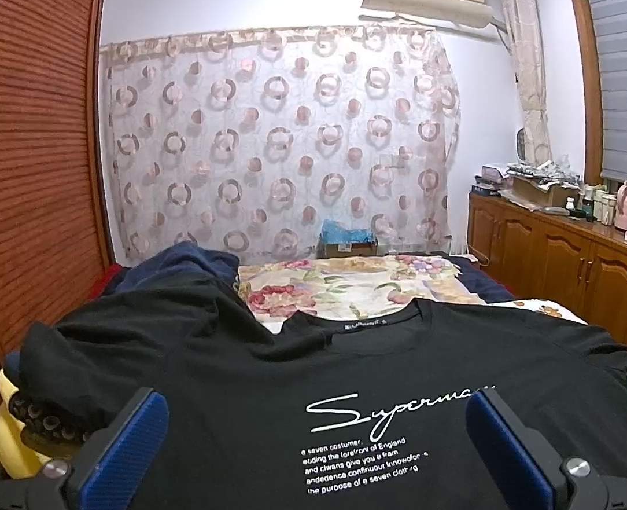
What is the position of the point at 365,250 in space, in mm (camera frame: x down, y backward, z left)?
(-29, -2062, -305)

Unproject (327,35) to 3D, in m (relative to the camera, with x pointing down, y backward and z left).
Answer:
(-1.378, -1.913, -0.083)

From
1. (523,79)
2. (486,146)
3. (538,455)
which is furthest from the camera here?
(486,146)

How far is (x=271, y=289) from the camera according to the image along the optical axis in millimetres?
1339

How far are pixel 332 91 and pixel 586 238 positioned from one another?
5.320 feet

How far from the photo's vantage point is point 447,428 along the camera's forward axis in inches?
11.20

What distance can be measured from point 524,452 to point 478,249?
2.461 meters

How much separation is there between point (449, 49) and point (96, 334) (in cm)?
251.8

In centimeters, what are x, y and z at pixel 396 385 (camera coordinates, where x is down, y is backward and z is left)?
(13.8, -35.4, -8.9)

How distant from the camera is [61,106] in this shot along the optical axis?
33.58 inches

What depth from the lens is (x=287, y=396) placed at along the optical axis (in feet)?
1.099

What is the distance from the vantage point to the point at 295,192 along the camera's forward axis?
2182 mm

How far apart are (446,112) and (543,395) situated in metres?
2.202

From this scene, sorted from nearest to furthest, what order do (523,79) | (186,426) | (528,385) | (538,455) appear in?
1. (538,455)
2. (186,426)
3. (528,385)
4. (523,79)

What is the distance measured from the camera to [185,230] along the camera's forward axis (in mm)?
2155

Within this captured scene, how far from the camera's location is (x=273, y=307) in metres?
1.199

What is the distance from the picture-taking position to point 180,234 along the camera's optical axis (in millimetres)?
2154

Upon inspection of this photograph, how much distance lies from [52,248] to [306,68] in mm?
1736

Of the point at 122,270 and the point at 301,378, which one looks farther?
the point at 122,270

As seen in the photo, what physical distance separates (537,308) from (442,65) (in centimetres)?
207.6

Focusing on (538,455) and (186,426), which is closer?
(538,455)

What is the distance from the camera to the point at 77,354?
24.4 cm
